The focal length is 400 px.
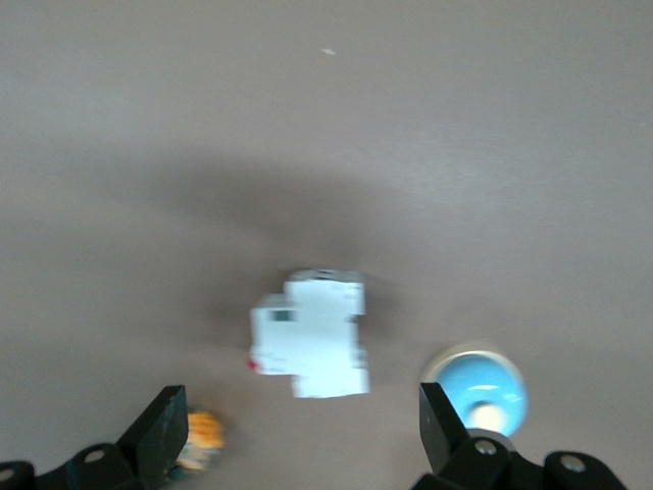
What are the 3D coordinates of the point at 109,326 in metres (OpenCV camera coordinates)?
(-0.162, 0.059, 0.290)

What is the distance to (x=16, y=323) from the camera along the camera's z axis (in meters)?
0.295

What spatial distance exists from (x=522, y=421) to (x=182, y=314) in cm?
25.8

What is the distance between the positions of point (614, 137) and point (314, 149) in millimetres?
192

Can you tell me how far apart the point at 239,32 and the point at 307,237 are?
14.1 cm

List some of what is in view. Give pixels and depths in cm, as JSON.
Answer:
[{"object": "white circuit breaker", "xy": [312, 335], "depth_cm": 24.6}]

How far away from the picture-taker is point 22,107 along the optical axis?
27.1 centimetres

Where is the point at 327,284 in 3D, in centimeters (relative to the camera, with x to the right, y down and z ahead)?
(-0.1, 2.3, 24.1)

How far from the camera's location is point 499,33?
0.801 feet

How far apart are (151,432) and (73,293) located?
218 millimetres

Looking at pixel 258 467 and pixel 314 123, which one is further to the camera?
pixel 258 467

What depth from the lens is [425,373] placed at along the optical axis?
0.924 feet

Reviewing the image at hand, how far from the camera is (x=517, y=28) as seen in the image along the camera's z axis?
9.57 inches

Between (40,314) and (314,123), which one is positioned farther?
(40,314)

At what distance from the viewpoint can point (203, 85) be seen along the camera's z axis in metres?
0.261

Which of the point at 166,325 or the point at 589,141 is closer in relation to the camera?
the point at 589,141

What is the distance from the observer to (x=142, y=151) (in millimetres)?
270

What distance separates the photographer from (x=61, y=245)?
284 mm
